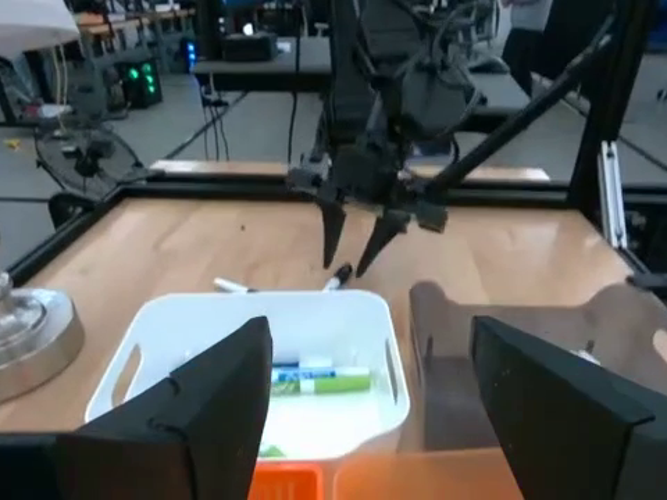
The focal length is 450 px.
1. Let me know whether the spot at (206, 368) is farther from the camera than 5.5 inches. Return a boolean.
False
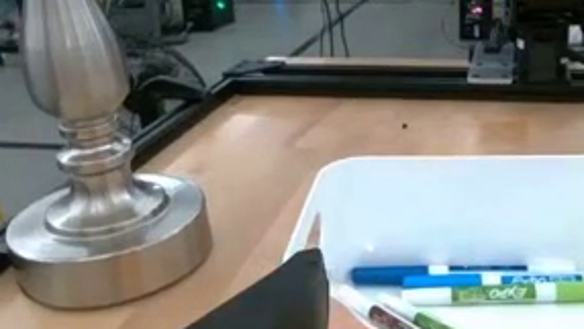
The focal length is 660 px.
2. Let me know whether the spot at (303, 244) is farther from the camera than 9.8 inches. Return a boolean.
True
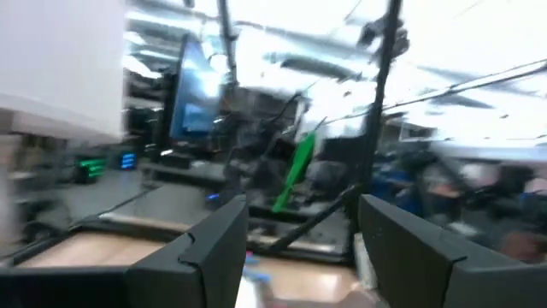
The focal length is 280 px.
3. Let me know whether the spot at (202, 103) is farther from the camera than 100 inches. Return a boolean.
False
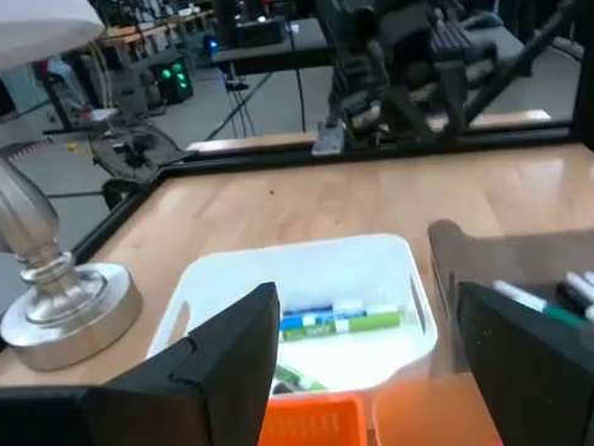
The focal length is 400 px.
4. Let me know whether the spot at (189, 113) is farther from the camera than 90 inches. Return a boolean.
True
